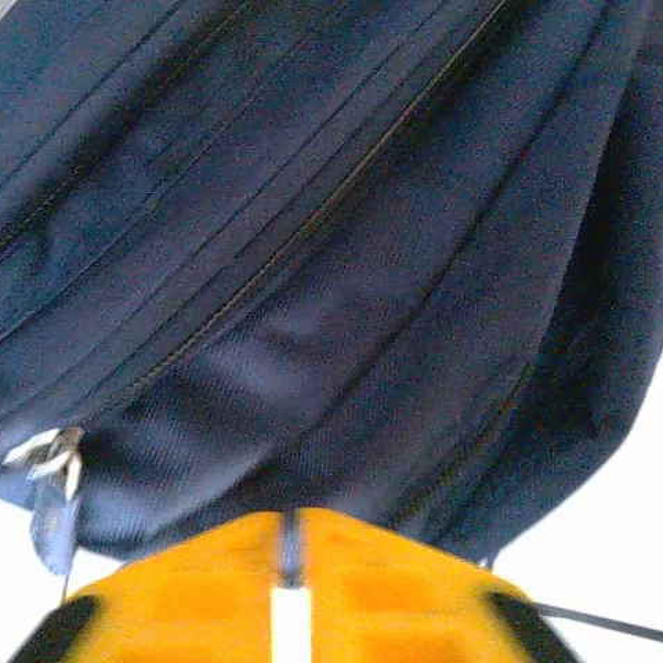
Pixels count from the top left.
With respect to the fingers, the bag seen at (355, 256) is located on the right.
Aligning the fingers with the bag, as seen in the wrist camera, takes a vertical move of 1.7 cm up.
